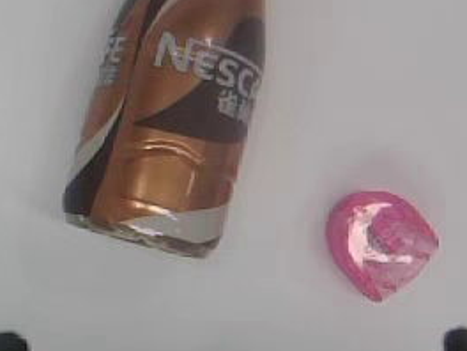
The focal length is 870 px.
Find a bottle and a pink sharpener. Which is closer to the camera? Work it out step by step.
Bottle: pixel (170, 112), depth ~ 28.5 cm
Pink sharpener: pixel (382, 241), depth ~ 33.9 cm
Compare the depths: 28.5 < 33.9
Closer: bottle
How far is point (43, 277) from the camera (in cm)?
33.3
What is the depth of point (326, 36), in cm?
35.4
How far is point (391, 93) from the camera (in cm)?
35.8
